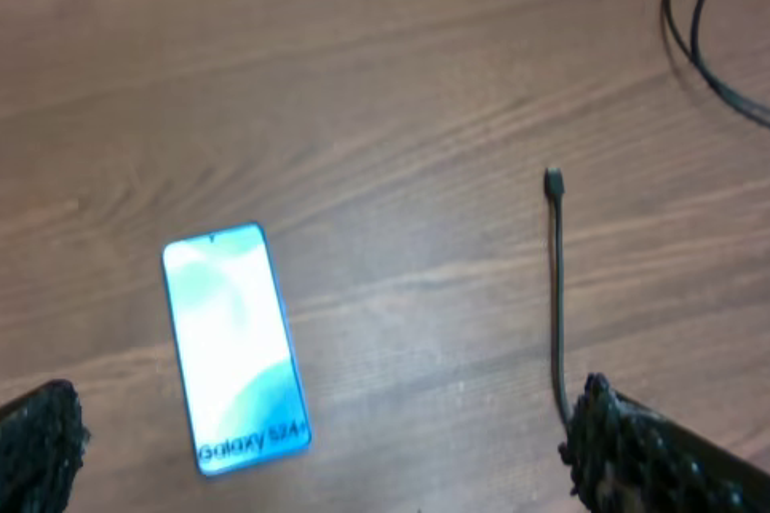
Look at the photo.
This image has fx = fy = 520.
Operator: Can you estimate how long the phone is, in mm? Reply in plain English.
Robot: Estimated 157 mm.
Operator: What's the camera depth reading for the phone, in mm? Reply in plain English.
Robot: Depth: 355 mm.
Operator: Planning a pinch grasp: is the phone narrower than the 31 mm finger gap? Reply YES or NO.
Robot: NO
